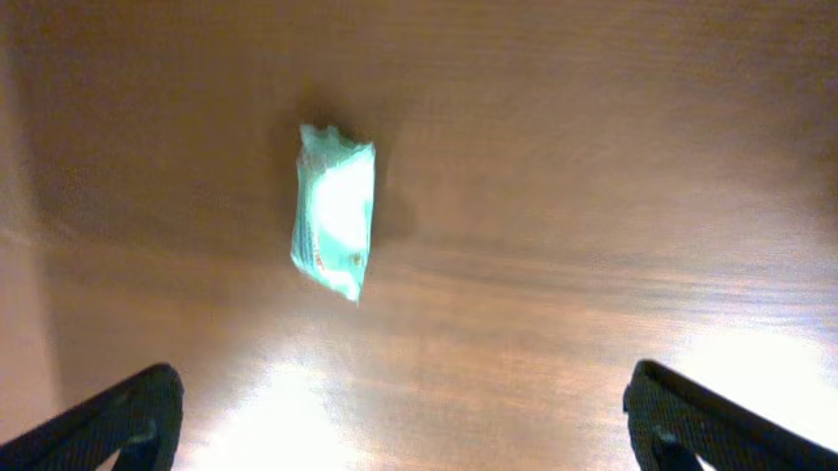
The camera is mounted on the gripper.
<question>What's the along-axis gap between the gripper tips and the green packet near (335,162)?</question>
<answer>0.200 metres</answer>
<question>Identify whether the green packet is left or right of the gripper in the image.</question>
<answer>Left</answer>
